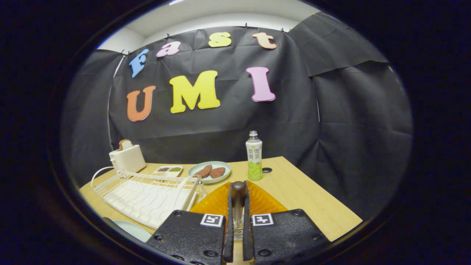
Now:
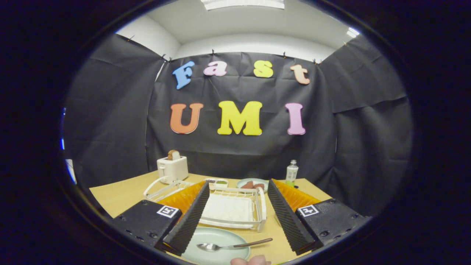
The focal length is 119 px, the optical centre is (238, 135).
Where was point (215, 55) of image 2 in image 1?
[170, 37]
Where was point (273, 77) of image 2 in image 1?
[231, 45]
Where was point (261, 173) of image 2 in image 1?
[226, 153]
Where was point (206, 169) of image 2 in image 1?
[164, 156]
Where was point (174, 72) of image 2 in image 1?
[130, 63]
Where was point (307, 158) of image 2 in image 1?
[283, 129]
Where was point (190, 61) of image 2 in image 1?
[145, 49]
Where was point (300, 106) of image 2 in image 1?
[265, 69]
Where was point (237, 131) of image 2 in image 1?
[191, 107]
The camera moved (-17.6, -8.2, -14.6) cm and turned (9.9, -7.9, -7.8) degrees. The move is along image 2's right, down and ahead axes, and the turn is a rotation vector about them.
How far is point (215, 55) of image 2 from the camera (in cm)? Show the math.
Same point in image 1: (170, 37)
Lens distortion: too large to triangulate
Depth by eye ≈ 97.4 cm
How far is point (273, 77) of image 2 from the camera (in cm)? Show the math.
Same point in image 1: (231, 45)
Lens distortion: too large to triangulate
Depth by eye ≈ 94.8 cm
